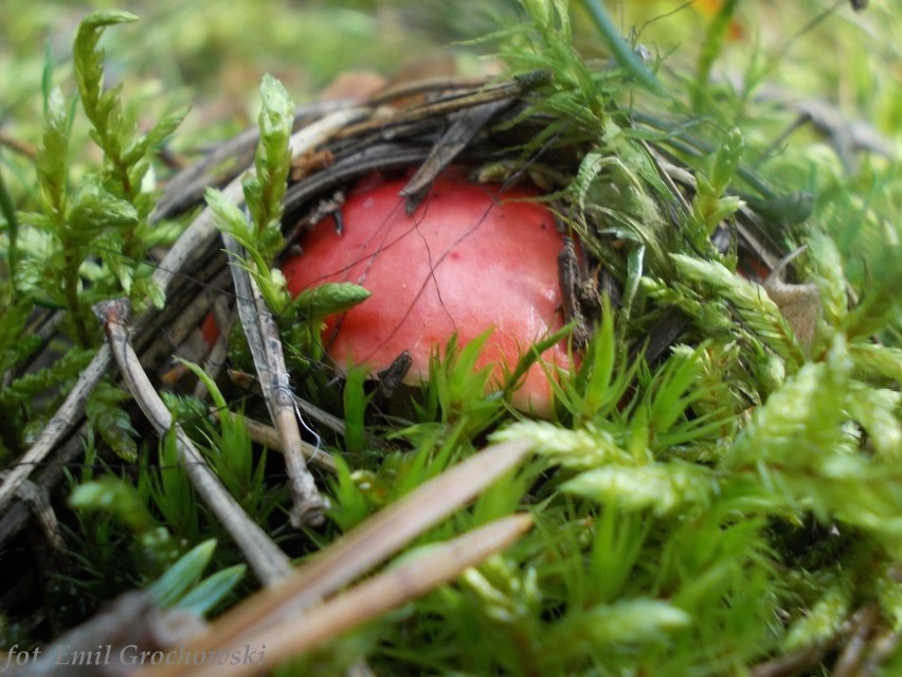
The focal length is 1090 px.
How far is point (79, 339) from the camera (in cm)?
14.4
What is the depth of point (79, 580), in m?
0.12
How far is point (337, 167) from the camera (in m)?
0.15
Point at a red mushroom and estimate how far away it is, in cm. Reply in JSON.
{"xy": [439, 277], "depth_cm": 13.2}
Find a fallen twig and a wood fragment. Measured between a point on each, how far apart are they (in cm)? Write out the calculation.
Fallen twig: pixel (190, 455), depth ≈ 12.0 cm
Wood fragment: pixel (275, 388), depth ≈ 12.7 cm
Offset across the image ≈ 1.1 cm
Depth offset = 12.7 - 12.0 = 0.7 cm
Distance = √(offset across the image² + depth offset²) = √(1.1² + 0.7²) = 1.3 cm
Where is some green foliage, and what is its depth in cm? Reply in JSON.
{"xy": [264, 196], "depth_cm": 13.8}
